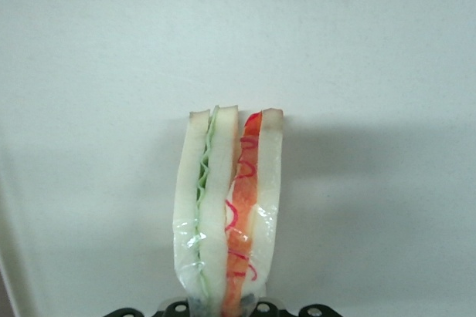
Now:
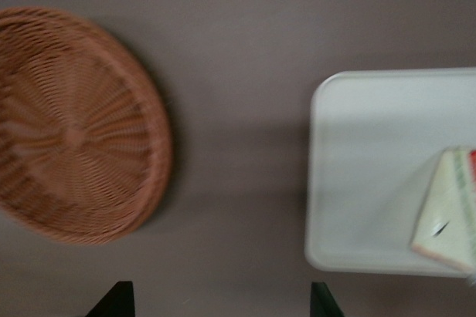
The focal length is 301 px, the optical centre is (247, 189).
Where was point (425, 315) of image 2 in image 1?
out of view
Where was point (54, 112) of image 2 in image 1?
out of view
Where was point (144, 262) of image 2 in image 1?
out of view
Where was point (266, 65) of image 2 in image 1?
out of view
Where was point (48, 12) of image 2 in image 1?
out of view
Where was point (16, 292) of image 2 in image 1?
out of view
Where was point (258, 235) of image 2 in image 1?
out of view
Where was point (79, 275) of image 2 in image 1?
out of view
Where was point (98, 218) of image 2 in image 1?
out of view
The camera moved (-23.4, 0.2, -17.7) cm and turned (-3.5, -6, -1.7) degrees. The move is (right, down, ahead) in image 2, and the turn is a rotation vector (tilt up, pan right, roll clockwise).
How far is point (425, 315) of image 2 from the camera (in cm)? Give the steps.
In image 1: out of view, so can't triangulate
Estimated depth ≈ 44.8 cm
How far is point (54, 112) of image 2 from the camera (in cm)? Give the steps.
In image 1: out of view, so can't triangulate
Estimated depth ≈ 40.6 cm
